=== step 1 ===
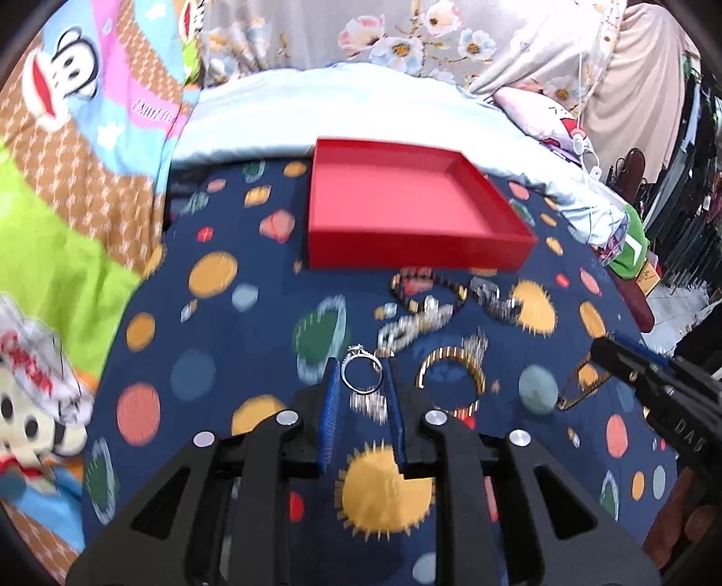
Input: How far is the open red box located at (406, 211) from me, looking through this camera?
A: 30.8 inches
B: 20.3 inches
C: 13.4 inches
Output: C
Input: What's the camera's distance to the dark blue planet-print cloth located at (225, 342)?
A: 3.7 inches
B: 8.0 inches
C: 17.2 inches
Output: B
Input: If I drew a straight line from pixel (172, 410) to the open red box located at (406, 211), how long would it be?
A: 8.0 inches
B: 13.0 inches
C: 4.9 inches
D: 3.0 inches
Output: B
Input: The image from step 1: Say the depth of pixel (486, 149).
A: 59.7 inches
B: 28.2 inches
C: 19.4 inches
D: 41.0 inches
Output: C
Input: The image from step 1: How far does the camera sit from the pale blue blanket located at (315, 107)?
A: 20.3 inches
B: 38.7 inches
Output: A
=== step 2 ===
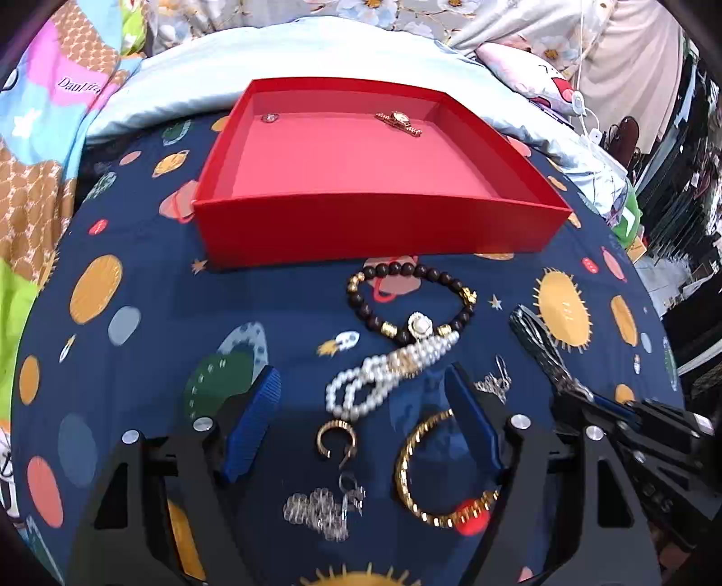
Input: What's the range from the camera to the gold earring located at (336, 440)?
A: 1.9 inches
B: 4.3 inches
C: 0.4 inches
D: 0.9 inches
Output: B
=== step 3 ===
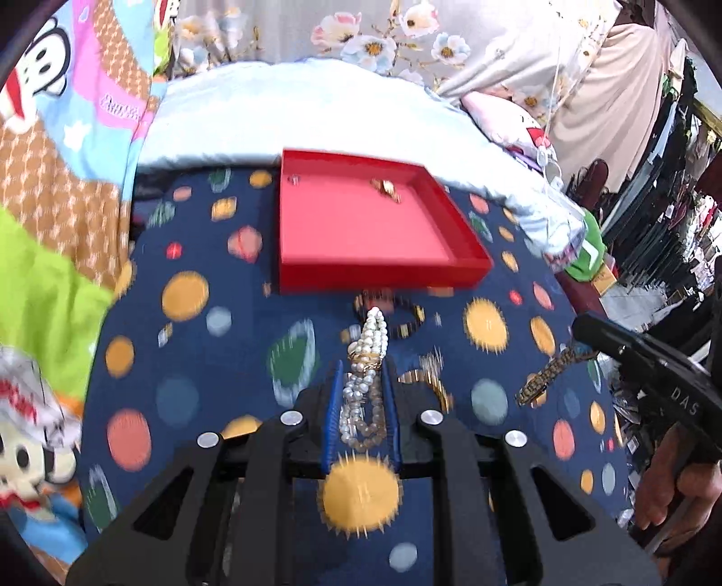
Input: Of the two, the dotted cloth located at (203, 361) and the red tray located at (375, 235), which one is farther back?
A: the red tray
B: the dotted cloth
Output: A
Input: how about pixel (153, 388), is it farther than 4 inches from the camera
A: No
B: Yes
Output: B
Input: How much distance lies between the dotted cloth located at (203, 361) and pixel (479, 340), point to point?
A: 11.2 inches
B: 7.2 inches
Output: A
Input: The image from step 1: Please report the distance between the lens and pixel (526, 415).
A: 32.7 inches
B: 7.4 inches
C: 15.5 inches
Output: B
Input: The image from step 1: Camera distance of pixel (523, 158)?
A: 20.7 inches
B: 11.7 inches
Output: A
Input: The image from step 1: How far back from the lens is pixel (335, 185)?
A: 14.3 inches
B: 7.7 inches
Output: A
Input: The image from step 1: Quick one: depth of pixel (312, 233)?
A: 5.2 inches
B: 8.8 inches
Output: B
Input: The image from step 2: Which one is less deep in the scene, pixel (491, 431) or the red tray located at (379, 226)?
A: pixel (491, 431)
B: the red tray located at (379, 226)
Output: A
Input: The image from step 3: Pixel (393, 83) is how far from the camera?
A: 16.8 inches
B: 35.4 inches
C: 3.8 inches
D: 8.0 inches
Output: B
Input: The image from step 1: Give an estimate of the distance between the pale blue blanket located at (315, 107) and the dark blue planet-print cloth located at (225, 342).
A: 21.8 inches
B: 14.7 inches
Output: A
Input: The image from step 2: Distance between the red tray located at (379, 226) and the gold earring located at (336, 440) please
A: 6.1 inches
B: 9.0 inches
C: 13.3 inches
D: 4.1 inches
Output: D
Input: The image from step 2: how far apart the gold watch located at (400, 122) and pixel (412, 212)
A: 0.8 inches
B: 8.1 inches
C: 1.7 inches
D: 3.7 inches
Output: B
